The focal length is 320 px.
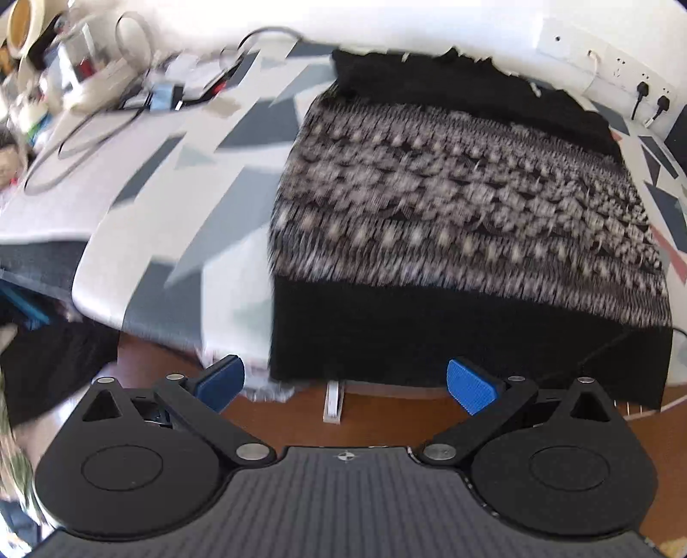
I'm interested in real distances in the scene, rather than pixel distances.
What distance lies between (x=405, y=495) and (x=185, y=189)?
346 mm

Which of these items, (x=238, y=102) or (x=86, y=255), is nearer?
(x=86, y=255)

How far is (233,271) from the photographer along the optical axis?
252 millimetres

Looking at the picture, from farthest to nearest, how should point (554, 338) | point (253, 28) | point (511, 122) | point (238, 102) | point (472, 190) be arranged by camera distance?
point (253, 28)
point (238, 102)
point (511, 122)
point (472, 190)
point (554, 338)

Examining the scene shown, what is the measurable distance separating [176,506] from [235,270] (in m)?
0.227

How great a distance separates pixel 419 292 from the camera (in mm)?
231

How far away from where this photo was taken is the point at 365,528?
0.134ft

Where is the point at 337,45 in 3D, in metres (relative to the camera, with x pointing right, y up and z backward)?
(-0.017, 0.486, -0.521)

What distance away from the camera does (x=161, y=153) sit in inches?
13.26

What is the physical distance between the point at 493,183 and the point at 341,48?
18.59 inches

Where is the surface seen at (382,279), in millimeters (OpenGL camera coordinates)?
(27, 3, -234)

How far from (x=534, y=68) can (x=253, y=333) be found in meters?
0.710

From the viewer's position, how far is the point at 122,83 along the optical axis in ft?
1.526

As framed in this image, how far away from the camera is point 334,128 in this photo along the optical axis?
333 millimetres

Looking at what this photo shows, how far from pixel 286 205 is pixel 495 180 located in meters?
0.211

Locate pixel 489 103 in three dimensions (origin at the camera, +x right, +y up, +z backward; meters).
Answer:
(0.206, 0.259, -0.373)

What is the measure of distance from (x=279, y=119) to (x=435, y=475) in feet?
1.422

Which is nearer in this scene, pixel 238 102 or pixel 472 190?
pixel 472 190

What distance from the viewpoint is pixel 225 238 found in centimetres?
27.1

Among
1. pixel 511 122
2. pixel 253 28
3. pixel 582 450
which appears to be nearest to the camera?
pixel 582 450

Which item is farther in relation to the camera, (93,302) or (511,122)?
(511,122)

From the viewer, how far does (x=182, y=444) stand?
57 millimetres

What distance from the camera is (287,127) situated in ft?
1.216
